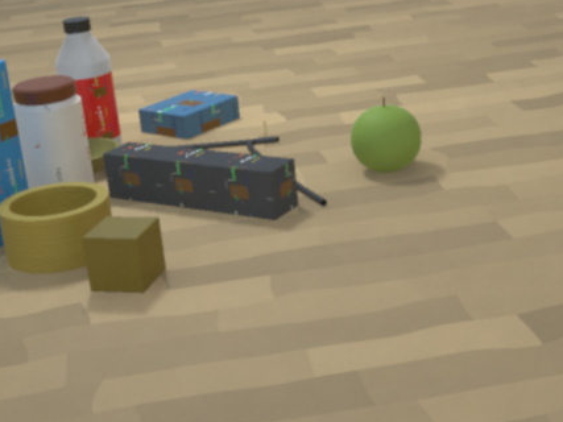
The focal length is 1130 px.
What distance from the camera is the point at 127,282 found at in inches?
35.17

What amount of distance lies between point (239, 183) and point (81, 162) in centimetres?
16.7

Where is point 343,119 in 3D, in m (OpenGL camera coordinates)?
(0.071, 0.105, -1.303)

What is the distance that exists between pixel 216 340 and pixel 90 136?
508mm

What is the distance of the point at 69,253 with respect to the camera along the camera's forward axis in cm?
94.7

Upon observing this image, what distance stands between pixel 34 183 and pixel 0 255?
0.345 ft

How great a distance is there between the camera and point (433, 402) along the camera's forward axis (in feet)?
2.285

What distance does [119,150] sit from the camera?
110.7cm

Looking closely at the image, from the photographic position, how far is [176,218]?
41.23 inches

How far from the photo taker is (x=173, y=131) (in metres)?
1.296

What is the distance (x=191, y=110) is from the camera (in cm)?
129.6

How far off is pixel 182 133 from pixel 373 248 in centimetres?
41.7

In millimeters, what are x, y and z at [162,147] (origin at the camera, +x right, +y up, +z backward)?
(-116, 62, -1105)

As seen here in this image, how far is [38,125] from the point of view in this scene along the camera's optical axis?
3.469ft

